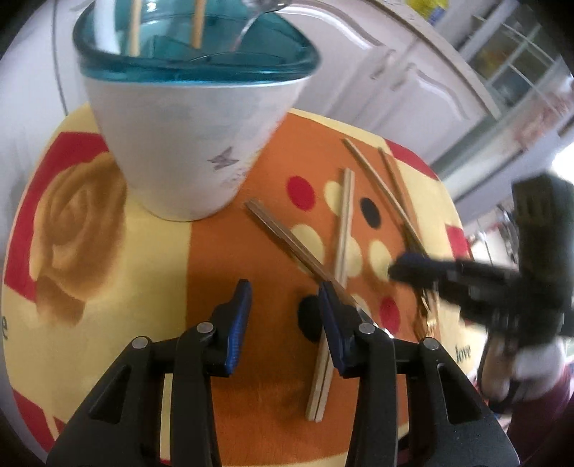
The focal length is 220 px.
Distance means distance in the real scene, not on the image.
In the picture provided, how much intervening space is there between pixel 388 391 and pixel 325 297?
0.198 ft

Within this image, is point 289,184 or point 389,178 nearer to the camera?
point 289,184

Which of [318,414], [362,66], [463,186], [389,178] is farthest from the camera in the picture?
[463,186]

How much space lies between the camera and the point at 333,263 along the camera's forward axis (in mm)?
177

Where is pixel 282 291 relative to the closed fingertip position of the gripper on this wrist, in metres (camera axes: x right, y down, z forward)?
(-0.001, 0.005, 0.022)

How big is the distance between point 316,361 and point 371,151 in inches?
10.52

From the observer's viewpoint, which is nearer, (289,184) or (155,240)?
(155,240)

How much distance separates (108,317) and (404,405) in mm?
253

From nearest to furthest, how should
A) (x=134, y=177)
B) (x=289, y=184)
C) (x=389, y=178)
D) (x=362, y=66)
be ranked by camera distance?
(x=134, y=177), (x=289, y=184), (x=389, y=178), (x=362, y=66)

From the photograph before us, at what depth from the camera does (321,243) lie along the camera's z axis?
181 millimetres

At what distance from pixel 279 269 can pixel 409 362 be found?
11.0cm

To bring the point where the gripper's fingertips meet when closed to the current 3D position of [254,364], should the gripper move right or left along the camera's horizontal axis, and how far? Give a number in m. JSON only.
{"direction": "left", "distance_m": 0.019}

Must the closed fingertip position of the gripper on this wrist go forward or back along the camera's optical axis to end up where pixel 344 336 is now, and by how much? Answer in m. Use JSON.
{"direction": "back", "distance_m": 0.054}

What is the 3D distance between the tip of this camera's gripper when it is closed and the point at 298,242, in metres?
0.05

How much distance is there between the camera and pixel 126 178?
0.11 m

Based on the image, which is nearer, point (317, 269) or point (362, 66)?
point (317, 269)

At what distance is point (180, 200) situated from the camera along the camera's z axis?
4.51 inches

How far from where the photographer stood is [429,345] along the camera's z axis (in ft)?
0.21

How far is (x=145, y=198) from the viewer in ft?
0.38

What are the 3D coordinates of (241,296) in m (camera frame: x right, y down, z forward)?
(-0.021, 0.030, 0.105)

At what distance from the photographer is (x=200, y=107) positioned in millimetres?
57

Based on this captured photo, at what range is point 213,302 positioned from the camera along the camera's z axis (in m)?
0.13

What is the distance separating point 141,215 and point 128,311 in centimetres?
6.8

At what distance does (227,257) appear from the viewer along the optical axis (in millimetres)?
148

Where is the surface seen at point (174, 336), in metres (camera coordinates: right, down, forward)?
(-0.067, 0.062, 0.114)

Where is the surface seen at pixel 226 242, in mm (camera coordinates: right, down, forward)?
(-40, 5, 152)
